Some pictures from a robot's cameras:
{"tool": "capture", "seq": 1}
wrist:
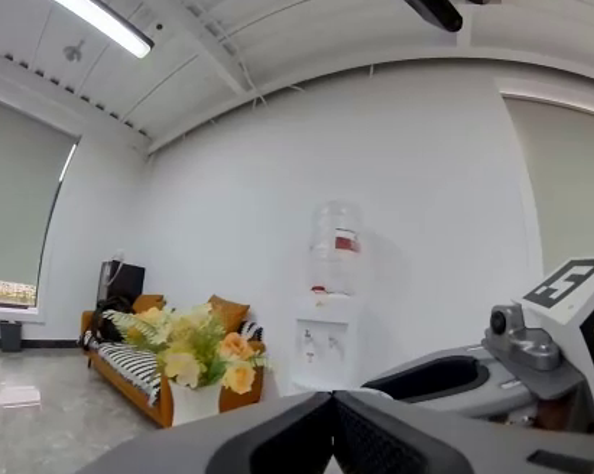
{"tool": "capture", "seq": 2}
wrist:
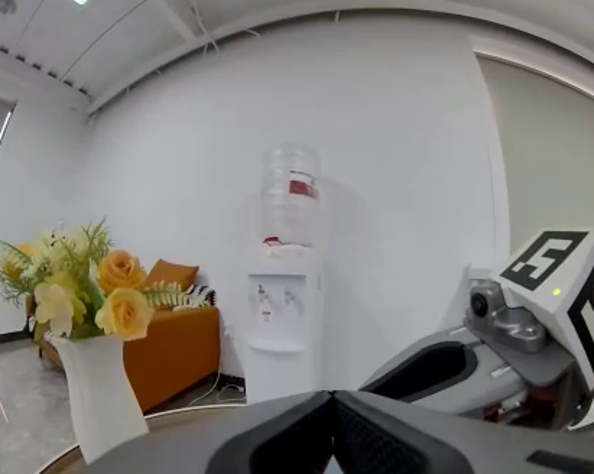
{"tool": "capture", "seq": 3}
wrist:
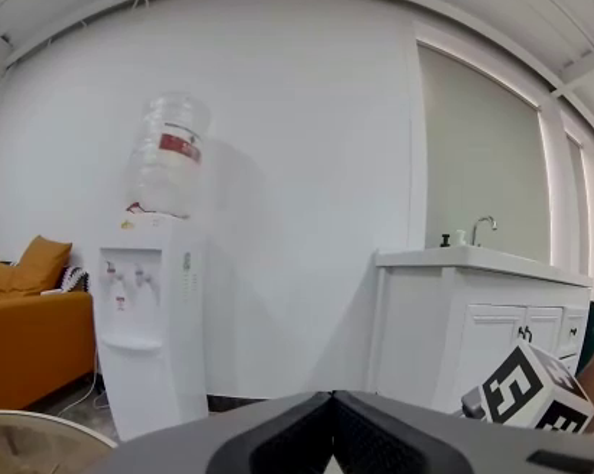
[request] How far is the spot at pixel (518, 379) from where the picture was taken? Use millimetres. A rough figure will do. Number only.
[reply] 85
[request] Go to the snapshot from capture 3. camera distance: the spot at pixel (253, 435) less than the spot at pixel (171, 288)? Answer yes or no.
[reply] yes
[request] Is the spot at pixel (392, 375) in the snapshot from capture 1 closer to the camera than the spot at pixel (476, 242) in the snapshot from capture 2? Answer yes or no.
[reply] yes
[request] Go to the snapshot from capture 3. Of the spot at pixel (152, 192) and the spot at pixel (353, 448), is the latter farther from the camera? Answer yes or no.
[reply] no
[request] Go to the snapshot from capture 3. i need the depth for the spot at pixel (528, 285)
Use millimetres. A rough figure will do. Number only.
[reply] 432
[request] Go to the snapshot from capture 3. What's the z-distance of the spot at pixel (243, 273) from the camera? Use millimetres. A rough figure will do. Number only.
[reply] 927
